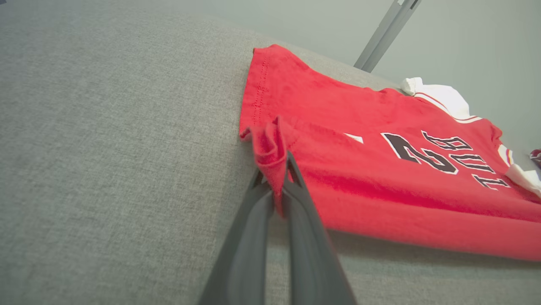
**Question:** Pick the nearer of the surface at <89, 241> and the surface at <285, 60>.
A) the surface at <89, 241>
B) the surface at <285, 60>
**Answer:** A

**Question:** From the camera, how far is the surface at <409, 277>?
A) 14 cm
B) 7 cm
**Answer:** A

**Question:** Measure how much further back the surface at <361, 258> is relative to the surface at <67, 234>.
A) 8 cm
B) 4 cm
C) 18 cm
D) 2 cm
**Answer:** B

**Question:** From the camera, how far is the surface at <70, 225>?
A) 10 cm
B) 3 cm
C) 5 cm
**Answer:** A

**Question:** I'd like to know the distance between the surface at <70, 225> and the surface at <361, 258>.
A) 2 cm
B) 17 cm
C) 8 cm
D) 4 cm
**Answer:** B

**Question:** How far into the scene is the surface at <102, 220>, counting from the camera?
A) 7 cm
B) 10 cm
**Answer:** B

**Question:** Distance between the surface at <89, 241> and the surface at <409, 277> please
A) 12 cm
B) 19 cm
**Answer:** B

